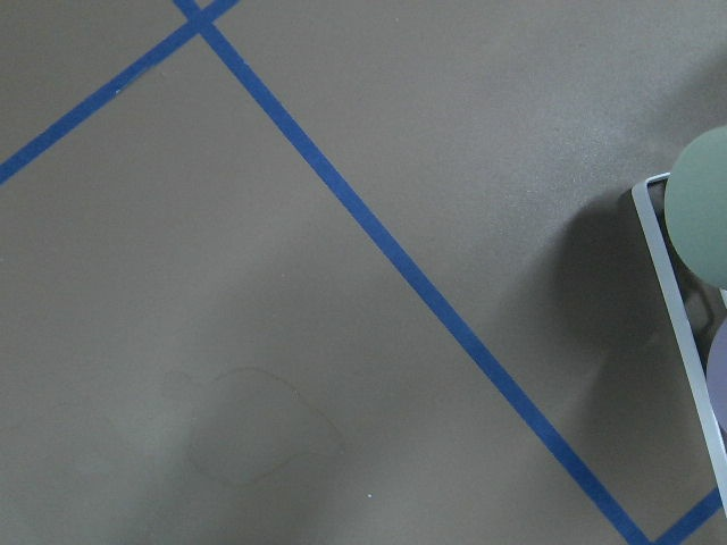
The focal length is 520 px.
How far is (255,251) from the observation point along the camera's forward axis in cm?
30.1

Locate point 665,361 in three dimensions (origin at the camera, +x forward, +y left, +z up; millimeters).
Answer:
(293, -169, -51)

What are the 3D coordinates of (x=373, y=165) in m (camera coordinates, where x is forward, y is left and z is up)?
(0.304, -0.005, 0.061)

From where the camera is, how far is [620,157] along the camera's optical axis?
0.993ft

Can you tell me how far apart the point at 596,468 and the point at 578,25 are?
0.837 feet

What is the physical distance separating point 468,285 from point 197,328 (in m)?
0.156

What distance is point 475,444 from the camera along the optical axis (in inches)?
11.44

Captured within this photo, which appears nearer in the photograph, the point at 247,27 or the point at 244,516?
the point at 244,516

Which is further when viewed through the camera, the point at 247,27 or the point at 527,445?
the point at 247,27

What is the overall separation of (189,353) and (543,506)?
0.215 metres

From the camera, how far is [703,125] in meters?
0.303

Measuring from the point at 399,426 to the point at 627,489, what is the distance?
13.0cm

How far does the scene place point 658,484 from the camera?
288mm

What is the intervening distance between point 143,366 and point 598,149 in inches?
11.35

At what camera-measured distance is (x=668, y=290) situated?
0.956 feet

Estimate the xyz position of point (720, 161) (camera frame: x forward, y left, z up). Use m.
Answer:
(0.214, -0.146, 0.045)

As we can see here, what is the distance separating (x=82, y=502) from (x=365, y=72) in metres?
0.293

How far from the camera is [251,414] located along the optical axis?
0.293 metres

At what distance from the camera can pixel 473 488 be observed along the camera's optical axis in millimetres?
289

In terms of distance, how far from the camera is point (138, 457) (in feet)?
0.959
